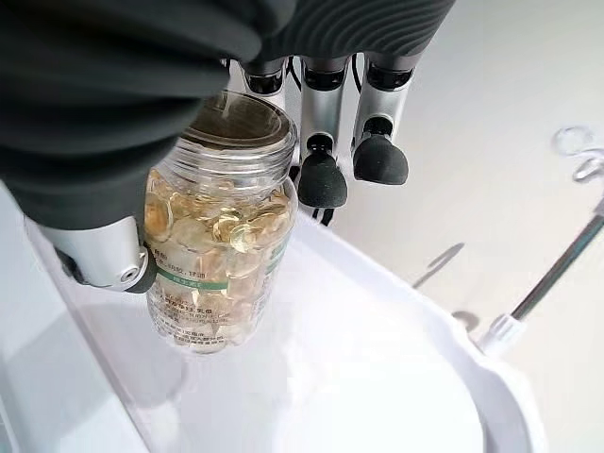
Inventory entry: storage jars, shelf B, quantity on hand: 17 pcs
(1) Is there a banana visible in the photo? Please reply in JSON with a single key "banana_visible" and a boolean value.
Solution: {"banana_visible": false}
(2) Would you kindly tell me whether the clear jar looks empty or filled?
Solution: Filled with golden pieces
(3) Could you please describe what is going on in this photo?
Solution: A robotic hand with dark, ribbed padding and silver finger joints is around a clear jar filled with shiny, golden, translucent pieces. The jar has printed text and a green band on its side, and there is a smooth white surface below it. Off to the right, a thin metal rod with a white base and some rings near its top stands against a pale background.
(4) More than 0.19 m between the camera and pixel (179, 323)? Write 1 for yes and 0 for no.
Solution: 0
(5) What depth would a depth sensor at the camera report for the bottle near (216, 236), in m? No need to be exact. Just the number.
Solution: 0.08
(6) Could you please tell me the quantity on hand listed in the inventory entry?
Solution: 17 pcs
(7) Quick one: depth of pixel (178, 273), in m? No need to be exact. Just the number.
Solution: 0.09
